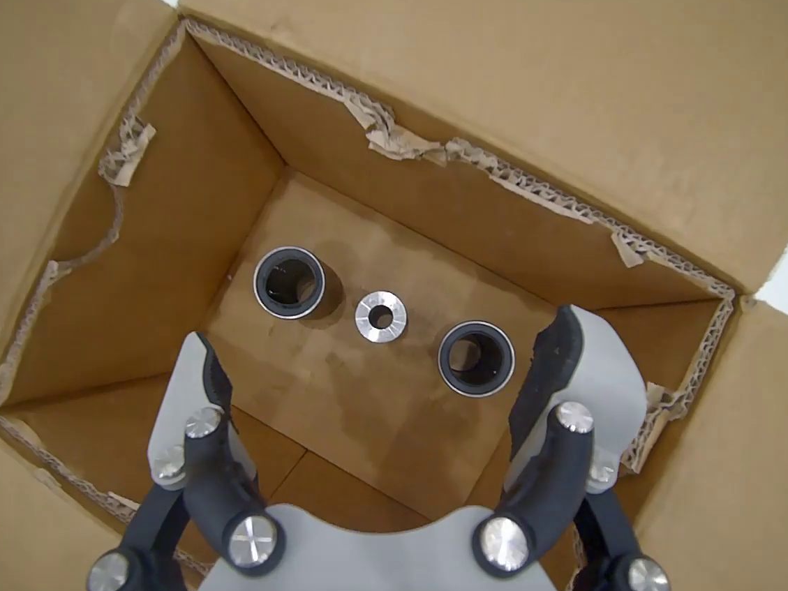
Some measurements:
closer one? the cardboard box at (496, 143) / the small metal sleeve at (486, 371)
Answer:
Of the cardboard box at (496, 143) and the small metal sleeve at (486, 371), the one in front from the camera's view is the cardboard box.
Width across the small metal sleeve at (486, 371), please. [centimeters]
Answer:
A gripper closing on the small metal sleeve at (486, 371) needs an opening of about 5.2 centimeters.
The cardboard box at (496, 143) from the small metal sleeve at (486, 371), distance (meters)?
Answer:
The cardboard box at (496, 143) and the small metal sleeve at (486, 371) sit about 0.156 meters from each other.
